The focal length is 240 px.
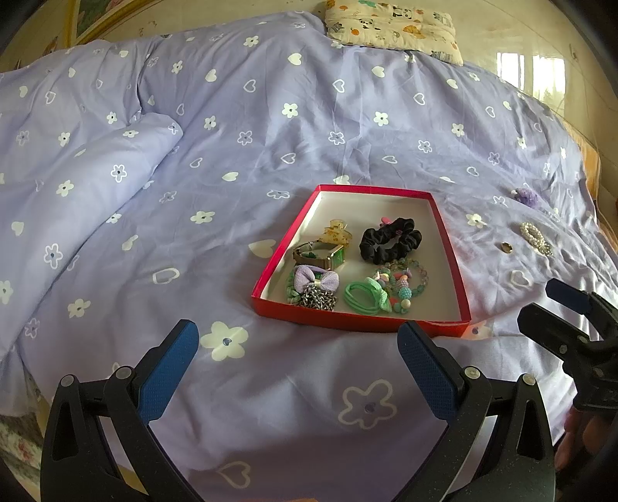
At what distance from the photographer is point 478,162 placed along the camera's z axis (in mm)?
495

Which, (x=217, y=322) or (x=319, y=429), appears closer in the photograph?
(x=319, y=429)

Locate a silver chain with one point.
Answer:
[318,299]

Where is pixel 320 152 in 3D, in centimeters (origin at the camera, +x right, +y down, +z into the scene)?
(5.3, -24.3, 53.4)

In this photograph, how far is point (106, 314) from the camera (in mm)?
220

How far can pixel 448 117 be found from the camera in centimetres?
50.0

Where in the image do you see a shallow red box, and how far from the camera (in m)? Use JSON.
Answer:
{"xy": [448, 251], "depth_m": 0.254}

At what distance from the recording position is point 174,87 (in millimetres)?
525

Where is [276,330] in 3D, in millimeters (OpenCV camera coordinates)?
(-20, 72, 216)

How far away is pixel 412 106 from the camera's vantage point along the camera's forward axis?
516 millimetres

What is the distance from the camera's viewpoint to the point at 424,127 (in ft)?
1.730

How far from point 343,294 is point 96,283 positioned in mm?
348

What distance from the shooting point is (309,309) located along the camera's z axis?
206 millimetres

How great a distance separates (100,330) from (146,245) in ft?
0.541

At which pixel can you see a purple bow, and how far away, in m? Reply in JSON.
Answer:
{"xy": [315, 279], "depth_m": 0.245}

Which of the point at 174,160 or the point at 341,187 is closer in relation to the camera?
the point at 341,187

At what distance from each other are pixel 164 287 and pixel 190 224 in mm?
144

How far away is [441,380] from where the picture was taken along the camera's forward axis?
63mm

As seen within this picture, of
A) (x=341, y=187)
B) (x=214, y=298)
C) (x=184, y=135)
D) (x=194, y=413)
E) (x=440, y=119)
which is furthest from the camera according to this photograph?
(x=184, y=135)

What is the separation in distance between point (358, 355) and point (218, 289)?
168 mm

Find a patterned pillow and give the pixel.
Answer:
[393,27]
